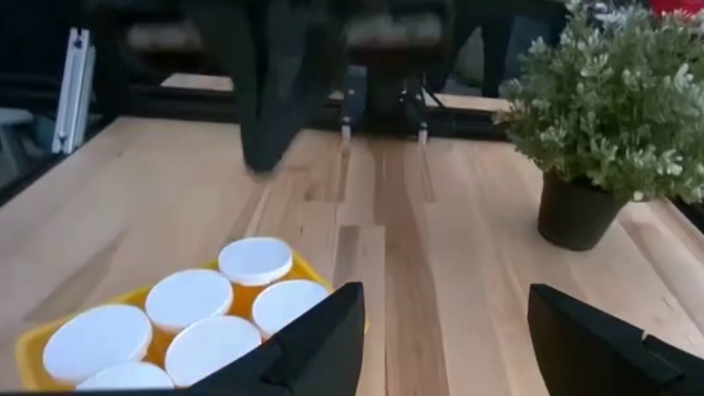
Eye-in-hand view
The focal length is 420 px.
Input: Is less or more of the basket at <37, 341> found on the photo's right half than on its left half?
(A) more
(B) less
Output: B
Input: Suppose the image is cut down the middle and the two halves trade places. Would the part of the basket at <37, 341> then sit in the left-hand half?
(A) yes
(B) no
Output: B
